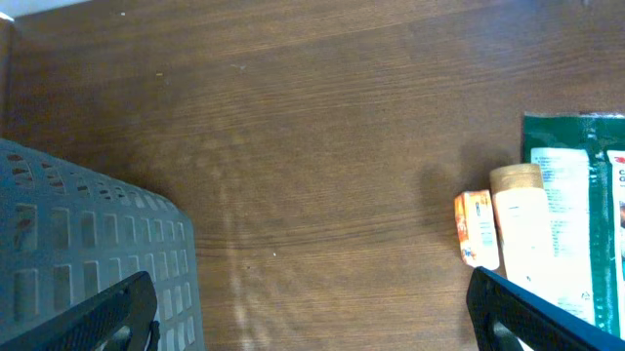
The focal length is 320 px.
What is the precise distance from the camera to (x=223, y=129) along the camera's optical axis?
429mm

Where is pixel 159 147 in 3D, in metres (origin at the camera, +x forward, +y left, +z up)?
(0.440, 0.214, 0.040)

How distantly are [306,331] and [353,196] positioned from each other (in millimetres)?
167

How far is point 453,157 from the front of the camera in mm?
374

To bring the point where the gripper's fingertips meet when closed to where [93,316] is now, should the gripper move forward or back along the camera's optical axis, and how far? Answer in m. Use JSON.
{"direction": "back", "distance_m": 0.026}

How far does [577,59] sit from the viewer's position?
370mm

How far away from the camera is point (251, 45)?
0.444 metres

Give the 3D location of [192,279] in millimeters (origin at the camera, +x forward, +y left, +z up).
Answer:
(381, 145, -125)

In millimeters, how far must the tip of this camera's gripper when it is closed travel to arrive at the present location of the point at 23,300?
168

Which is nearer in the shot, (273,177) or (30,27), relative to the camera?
(273,177)

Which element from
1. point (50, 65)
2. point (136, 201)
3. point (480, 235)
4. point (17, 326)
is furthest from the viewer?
point (50, 65)

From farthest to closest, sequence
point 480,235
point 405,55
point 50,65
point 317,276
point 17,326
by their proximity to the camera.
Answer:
point 50,65
point 405,55
point 317,276
point 480,235
point 17,326

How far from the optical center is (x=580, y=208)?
330 mm

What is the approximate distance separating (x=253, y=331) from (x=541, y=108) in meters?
0.430

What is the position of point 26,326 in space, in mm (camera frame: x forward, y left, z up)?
(164, 149, -78)

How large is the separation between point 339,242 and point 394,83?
0.210m

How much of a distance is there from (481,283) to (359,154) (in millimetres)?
310

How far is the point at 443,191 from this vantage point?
369 mm

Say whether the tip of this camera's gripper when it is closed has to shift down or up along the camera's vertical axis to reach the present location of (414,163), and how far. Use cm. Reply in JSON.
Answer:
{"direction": "up", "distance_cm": 4.9}

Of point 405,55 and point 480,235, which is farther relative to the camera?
point 405,55

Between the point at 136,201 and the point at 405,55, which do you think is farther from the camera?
the point at 405,55

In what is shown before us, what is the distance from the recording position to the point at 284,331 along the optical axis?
372 mm

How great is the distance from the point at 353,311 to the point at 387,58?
1.036ft

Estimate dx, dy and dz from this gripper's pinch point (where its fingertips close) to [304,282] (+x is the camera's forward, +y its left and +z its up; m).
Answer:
(0.283, 0.010, -0.093)

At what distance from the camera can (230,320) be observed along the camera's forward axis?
15.11 inches

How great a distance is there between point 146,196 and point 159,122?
17.1cm

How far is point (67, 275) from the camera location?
0.193 m
